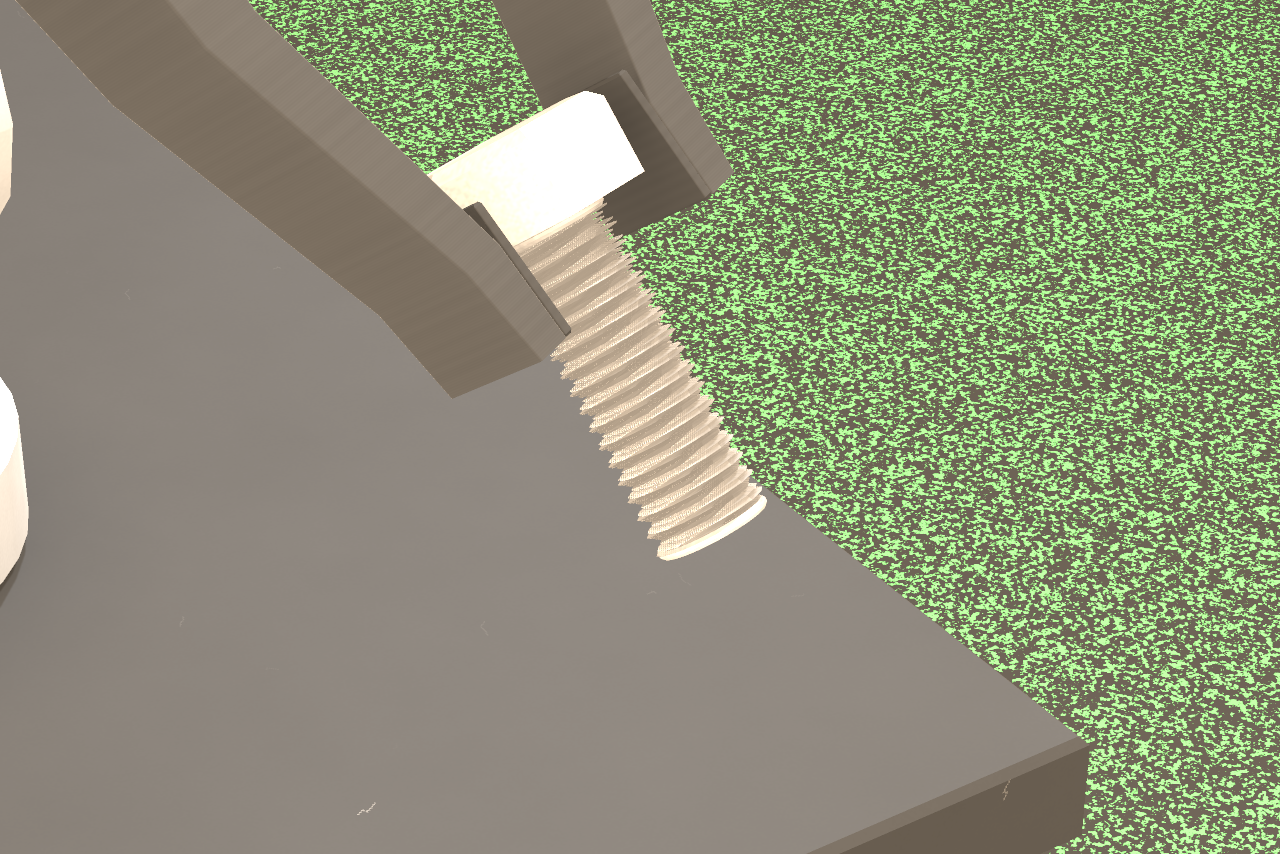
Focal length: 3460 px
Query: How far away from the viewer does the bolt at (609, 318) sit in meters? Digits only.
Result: 0.54
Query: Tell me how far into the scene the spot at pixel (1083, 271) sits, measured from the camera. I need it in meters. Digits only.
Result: 2.78
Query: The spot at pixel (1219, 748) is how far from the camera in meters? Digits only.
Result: 2.25
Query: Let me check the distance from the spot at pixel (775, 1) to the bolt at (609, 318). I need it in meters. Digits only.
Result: 2.70
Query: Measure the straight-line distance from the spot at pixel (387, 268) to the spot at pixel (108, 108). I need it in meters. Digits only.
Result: 0.54
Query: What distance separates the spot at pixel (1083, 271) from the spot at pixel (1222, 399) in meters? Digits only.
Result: 0.21
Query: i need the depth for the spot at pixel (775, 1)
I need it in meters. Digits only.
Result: 3.21
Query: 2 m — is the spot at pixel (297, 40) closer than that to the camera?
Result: nope
